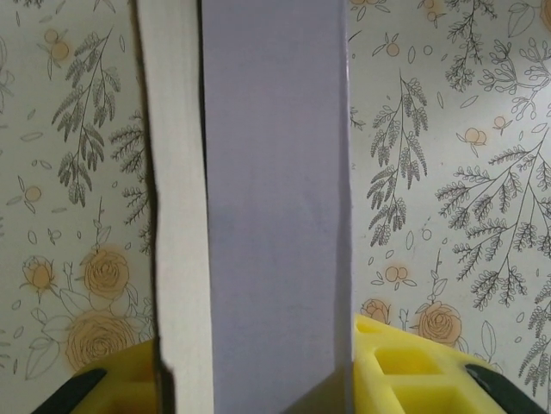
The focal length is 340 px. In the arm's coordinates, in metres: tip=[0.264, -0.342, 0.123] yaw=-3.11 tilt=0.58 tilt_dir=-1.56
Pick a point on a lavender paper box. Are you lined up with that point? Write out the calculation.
Lavender paper box: at (275, 207)
Going straight down, the gripper lands at: (284, 330)
Error right in the picture: about -0.002 m
Error up in the picture: about 0.030 m
Picture right, in the arm's axes = (cos(yaw), sin(yaw)) = (cos(-3.11), sin(-3.11)) = (-1.000, -0.032)
Picture up, in the arm's axes = (-sin(yaw), cos(yaw)) = (0.032, -1.000)
Move = error right * picture right + error up * picture up = -0.002 * (-1.000, -0.032) + 0.030 * (0.032, -1.000) = (0.003, -0.030) m
Goal = tip + move = (0.264, -0.342) + (0.003, -0.030) = (0.267, -0.372) m
Distance to move = sqrt(0.003^2 + (-0.030)^2) = 0.030 m
Lined up (within 0.02 m)? 0.030 >= 0.02, so no
